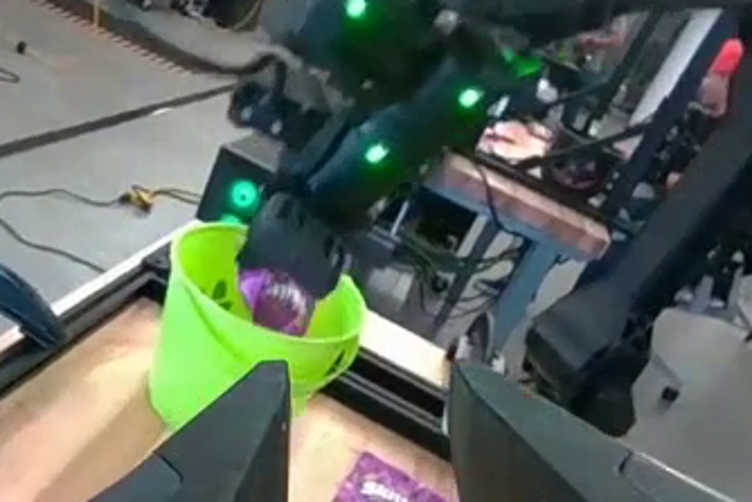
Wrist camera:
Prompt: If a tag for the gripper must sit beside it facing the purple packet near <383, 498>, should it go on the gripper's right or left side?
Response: right

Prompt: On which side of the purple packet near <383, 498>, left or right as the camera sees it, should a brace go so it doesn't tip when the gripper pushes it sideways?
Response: right

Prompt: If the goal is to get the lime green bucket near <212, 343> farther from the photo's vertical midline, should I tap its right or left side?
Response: right

